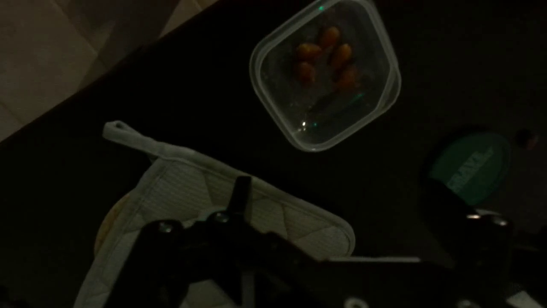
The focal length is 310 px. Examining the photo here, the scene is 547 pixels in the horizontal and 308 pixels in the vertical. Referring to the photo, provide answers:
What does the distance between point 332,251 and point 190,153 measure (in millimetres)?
167

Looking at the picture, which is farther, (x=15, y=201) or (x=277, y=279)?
(x=15, y=201)

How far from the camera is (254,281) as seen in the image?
0.320 ft

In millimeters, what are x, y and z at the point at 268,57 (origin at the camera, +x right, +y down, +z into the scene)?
(-6, -71, 227)

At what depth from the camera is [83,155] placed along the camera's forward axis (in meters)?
0.245

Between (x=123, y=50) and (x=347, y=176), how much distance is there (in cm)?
91.3

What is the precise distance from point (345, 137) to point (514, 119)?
17.0 centimetres

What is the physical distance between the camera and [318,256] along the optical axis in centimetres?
30.6

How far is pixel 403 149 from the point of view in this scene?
0.287 metres

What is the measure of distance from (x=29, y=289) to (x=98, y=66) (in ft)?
2.772

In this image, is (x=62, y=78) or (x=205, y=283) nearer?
(x=205, y=283)

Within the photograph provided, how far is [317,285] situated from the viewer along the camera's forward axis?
75mm

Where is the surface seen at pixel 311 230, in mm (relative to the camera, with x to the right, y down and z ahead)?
(33, 69, 289)

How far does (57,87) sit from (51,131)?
942 mm

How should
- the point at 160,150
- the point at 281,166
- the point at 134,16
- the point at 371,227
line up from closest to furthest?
the point at 160,150
the point at 281,166
the point at 371,227
the point at 134,16

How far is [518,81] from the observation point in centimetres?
27.3

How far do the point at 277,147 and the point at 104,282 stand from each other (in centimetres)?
20.0

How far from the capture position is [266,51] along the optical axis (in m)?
0.225

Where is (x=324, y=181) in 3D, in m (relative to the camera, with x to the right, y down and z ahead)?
(0.044, 0.024, 0.290)

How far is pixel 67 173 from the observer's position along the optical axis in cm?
25.0

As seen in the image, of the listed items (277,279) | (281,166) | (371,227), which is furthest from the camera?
(371,227)

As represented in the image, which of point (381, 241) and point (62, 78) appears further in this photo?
point (62, 78)

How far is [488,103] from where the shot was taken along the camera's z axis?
278 mm
